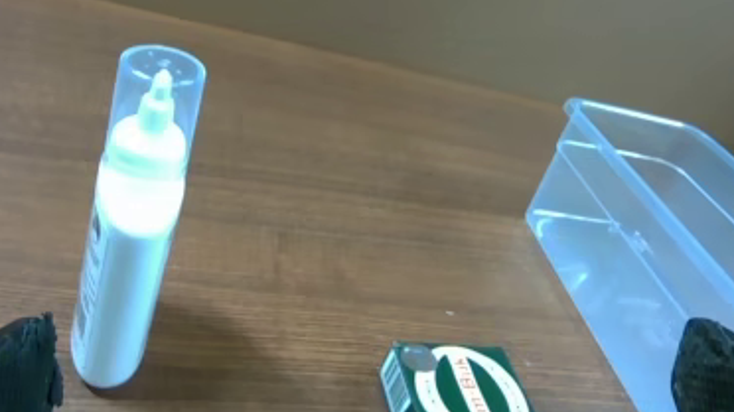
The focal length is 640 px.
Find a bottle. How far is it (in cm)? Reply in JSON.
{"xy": [139, 198], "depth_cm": 21.9}
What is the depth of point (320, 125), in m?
0.51
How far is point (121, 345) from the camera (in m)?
0.25
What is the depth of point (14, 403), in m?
0.08
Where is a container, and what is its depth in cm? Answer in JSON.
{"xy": [677, 243], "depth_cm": 34.4}
